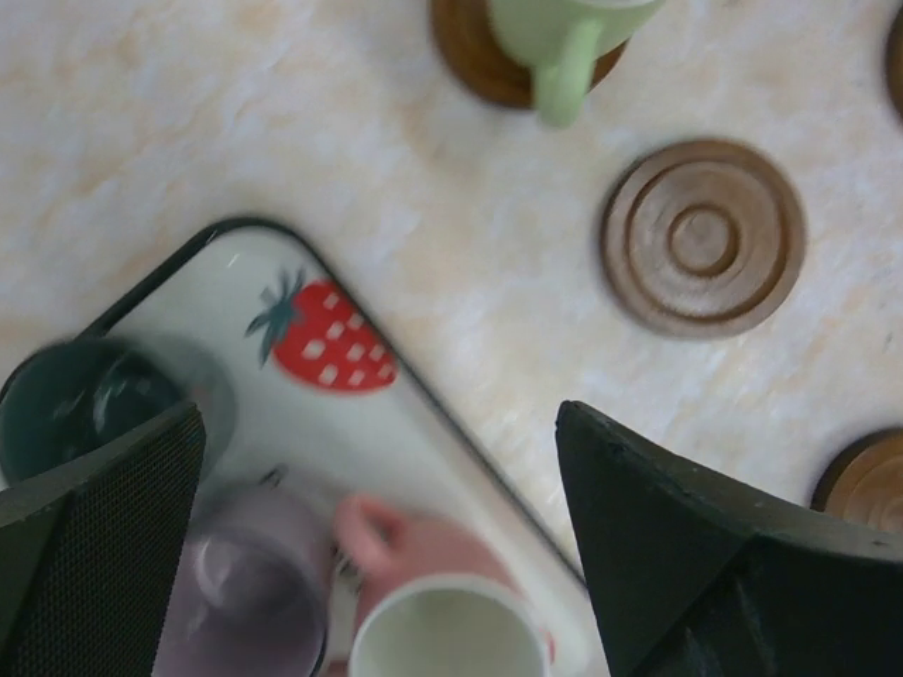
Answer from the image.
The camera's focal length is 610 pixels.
**Question:** which direction does the light green cup at (x=555, y=34) need to be dragged to reach the mauve cup at (x=247, y=614), right or left?
**Answer:** left

**Question:** Which horizontal direction does the mauve cup at (x=247, y=614) take toward the dark brown coaster at (x=704, y=226) in this image, right or left?
**Answer:** right

**Question:** Moving the mauve cup at (x=247, y=614) toward the dark brown coaster at (x=704, y=226): up or down, as seen in the picture?
**Answer:** up

**Question:** Should the light green cup at (x=555, y=34) go down or up in the frame in order to reach the mauve cup at (x=247, y=614)?
**Answer:** down

**Question:** Is the 20 centimetres opening of the gripper too small for the dark brown coaster at (x=704, y=226)? Yes or no?
**Answer:** No

